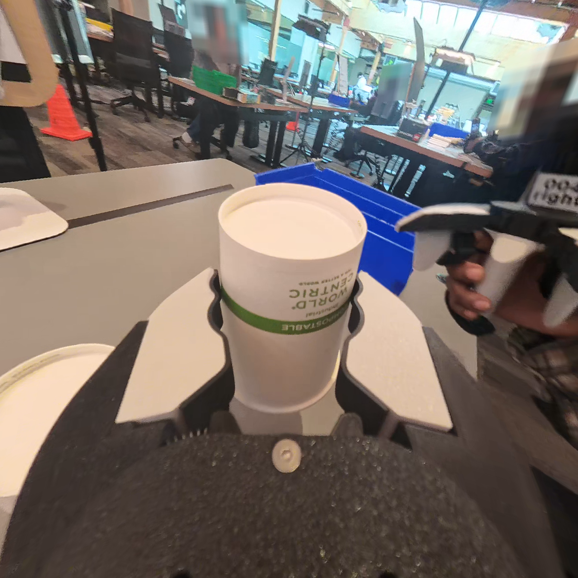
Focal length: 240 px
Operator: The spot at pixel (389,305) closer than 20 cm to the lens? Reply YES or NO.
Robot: YES
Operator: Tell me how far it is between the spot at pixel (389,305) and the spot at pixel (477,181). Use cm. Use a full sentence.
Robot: The distance separating the spot at pixel (389,305) and the spot at pixel (477,181) is roughly 170.3 cm.
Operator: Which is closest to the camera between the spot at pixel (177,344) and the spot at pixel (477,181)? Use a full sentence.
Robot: Of the spot at pixel (177,344) and the spot at pixel (477,181), nearest the camera position is the spot at pixel (177,344).
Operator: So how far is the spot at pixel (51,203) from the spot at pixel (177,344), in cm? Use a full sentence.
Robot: The straight-line distance between the spot at pixel (51,203) and the spot at pixel (177,344) is 48.7 cm.
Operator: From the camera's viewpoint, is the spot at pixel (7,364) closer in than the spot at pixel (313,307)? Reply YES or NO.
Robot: NO
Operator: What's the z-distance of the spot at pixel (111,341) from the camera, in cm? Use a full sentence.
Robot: The spot at pixel (111,341) appears at a camera distance of 24.6 cm.
